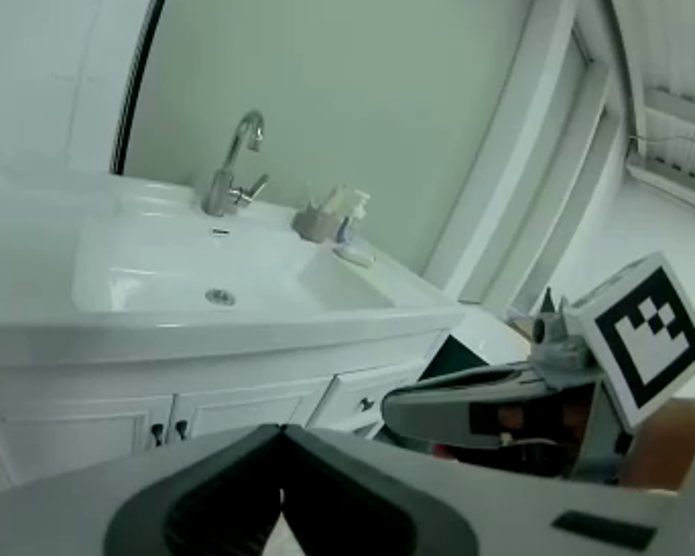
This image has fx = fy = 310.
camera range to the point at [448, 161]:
145.6 centimeters
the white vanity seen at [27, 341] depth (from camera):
17.5 centimeters
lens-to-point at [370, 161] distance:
116.2 centimeters
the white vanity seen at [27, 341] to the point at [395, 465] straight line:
30.6 centimeters
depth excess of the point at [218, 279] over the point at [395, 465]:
59.8 centimeters
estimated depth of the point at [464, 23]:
111.4 centimeters
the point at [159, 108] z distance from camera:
63.7 centimeters
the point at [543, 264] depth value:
298.9 centimeters
